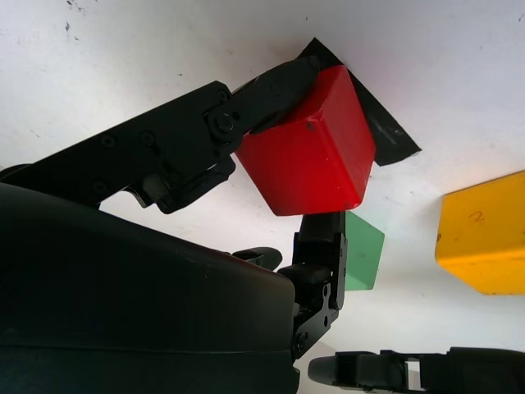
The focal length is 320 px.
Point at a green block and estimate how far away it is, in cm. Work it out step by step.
Position in the image: (365, 238)
Endpoints: (364, 289), (365, 222)
Span in pixels = √((365 - 364)² + (289 - 222)²) = 67 px
Actual span ≈ 5.3 cm
Depth = focal length × actual span / span in pixels = 320 × 5.3 / 67 = 25.3 cm
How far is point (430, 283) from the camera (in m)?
0.32
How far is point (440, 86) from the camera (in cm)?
14.4
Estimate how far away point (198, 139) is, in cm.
8.8
